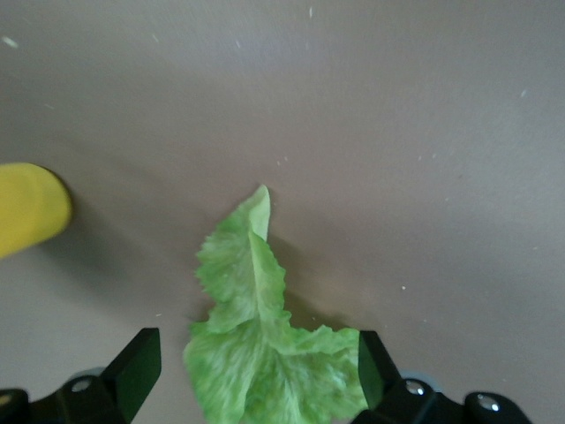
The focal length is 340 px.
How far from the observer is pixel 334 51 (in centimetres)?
17.4

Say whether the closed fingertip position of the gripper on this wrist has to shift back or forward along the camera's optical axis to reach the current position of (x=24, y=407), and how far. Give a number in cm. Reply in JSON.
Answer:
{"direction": "back", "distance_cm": 6.4}

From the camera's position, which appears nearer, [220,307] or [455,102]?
[455,102]

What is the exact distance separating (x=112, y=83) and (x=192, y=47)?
0.050 metres

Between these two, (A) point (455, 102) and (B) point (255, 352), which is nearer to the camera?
(A) point (455, 102)

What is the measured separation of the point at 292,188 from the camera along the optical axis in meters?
0.194

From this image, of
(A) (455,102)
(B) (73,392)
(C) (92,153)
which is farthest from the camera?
(C) (92,153)

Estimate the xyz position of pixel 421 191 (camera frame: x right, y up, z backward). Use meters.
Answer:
(0.075, 0.012, -0.188)

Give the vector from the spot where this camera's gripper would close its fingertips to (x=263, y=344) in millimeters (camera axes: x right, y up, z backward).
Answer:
(-2, -20, -42)

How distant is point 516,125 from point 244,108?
0.142 meters

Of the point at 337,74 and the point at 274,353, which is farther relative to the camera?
the point at 274,353

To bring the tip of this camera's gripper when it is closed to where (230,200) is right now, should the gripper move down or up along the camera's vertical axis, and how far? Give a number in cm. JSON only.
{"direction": "up", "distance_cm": 6.8}

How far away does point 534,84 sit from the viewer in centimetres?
16.9

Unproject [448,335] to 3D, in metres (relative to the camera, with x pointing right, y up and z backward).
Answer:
(0.100, -0.075, -0.208)

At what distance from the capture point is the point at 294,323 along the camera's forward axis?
8.49 inches

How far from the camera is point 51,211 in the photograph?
7.59 inches

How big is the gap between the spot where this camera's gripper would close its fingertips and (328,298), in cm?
5.9

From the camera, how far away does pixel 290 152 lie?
18.9 centimetres

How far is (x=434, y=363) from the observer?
21.4cm

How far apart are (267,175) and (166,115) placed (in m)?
0.066

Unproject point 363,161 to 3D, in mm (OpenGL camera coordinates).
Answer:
(43, 28, -186)

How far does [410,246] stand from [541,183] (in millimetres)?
76

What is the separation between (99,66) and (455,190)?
0.679ft

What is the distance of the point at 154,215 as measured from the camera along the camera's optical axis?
0.676ft

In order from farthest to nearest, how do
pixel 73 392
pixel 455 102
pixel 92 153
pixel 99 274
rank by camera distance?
pixel 99 274 → pixel 92 153 → pixel 455 102 → pixel 73 392

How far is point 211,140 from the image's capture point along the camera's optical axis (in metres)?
0.191

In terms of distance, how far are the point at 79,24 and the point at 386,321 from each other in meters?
0.243
